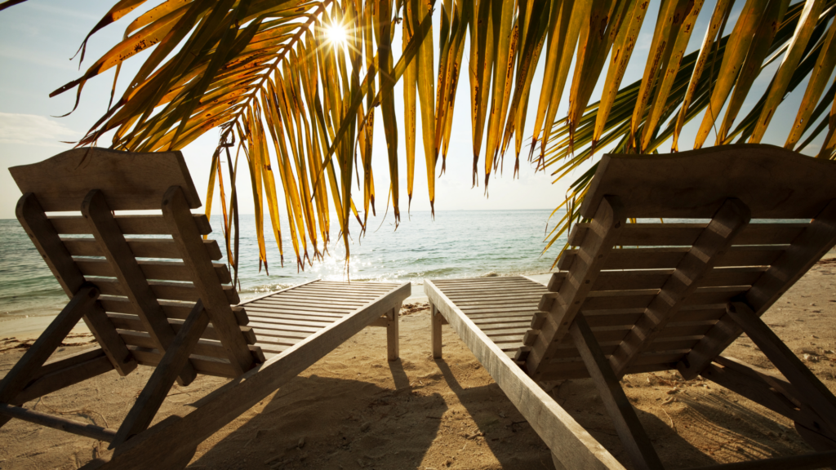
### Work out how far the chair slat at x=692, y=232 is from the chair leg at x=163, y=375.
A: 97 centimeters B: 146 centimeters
B

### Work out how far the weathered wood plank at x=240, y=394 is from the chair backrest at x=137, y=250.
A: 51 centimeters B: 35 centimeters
A

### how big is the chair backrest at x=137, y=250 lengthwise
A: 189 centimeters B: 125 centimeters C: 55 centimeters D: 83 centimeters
D

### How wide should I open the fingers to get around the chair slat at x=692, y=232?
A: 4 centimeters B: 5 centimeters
B

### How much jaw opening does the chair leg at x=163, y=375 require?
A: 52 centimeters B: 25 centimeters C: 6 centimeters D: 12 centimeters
C

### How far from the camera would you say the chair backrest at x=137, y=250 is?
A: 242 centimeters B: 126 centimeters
B

